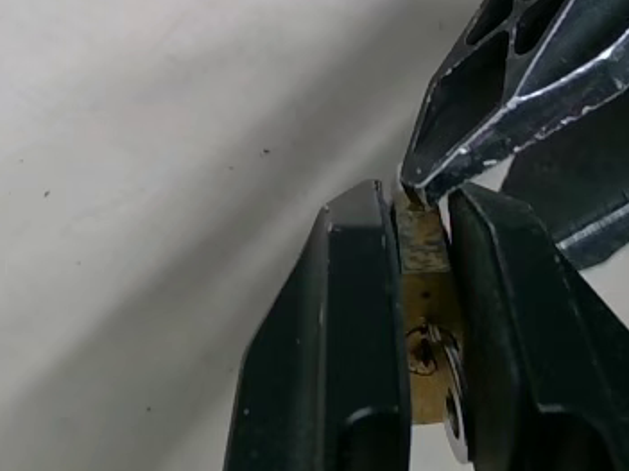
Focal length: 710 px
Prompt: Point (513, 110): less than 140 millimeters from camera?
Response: yes

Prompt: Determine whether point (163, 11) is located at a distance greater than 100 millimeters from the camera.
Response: yes

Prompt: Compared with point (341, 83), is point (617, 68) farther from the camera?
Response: no

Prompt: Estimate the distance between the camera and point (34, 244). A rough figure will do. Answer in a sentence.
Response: The estimated depth of point (34, 244) from the camera is 152 millimeters.

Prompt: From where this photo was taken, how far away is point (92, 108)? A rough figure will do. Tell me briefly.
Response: Point (92, 108) appears at a camera distance of 173 millimeters.

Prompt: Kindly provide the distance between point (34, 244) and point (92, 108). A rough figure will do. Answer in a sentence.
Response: The real-world distance between point (34, 244) and point (92, 108) is approximately 39 millimeters.

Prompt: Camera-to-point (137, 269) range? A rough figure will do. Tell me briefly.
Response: Point (137, 269) lies at roughly 158 millimeters from the camera.

